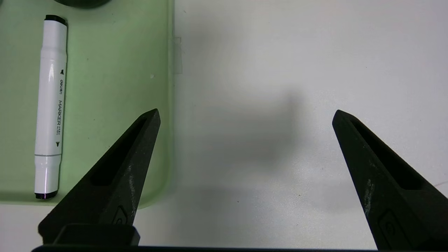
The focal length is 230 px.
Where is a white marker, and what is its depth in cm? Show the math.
Pixel: (53, 54)
Edges: (45, 198), (56, 15)
Apparent size = sqrt((56 - 45)^2 + (198 - 15)^2) = 183 px
True size ≈ 15.1 cm
Depth = focal length * true size / apparent size = 230 * 15.1 / 183 = 19.0 cm
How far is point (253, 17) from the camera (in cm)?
18.7
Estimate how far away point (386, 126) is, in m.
0.174
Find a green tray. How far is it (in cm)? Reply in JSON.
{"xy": [119, 76], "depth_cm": 19.3}
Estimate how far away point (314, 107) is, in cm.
18.0
